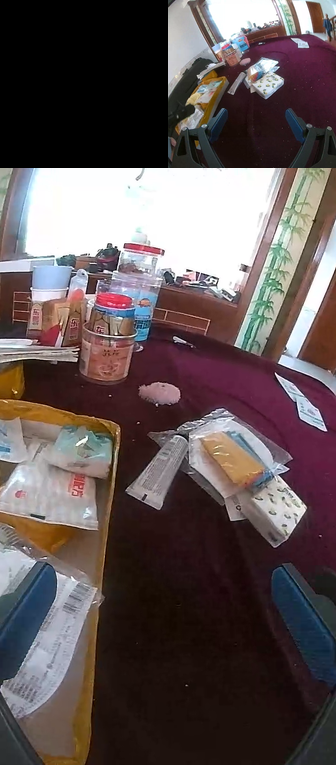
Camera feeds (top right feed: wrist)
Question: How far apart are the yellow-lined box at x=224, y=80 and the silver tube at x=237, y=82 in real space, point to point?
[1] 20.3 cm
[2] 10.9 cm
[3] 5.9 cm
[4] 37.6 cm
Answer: [3]

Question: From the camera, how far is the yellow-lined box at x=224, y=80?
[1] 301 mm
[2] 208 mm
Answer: [1]

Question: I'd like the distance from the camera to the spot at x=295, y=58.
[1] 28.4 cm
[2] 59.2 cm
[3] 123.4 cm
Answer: [1]

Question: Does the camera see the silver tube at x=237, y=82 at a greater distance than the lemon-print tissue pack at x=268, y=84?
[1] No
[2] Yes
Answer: [2]

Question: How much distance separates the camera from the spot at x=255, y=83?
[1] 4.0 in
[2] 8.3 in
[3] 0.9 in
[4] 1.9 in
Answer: [2]

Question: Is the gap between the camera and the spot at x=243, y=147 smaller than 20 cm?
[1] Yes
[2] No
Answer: [1]

